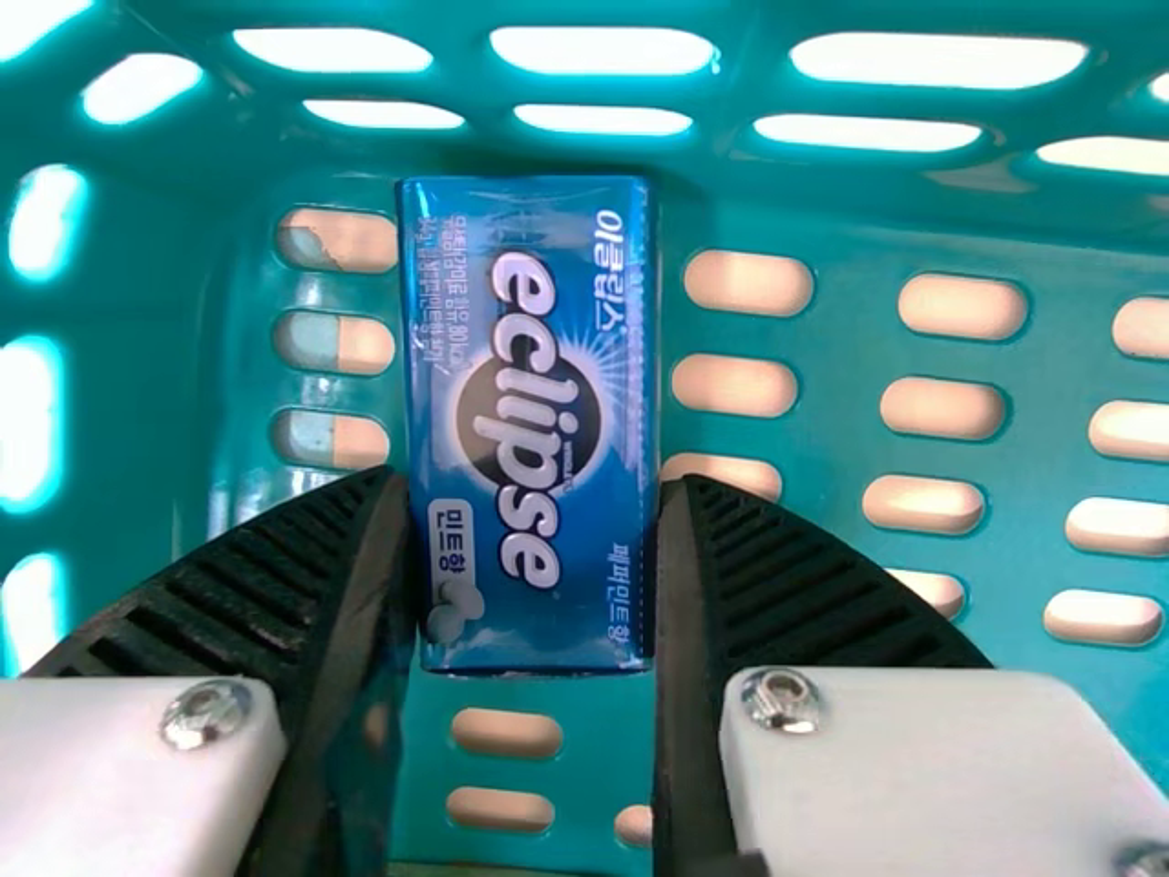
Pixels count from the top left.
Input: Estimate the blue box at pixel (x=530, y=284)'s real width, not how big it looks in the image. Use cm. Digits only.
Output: 3.7
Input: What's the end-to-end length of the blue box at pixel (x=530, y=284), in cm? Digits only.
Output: 7.5
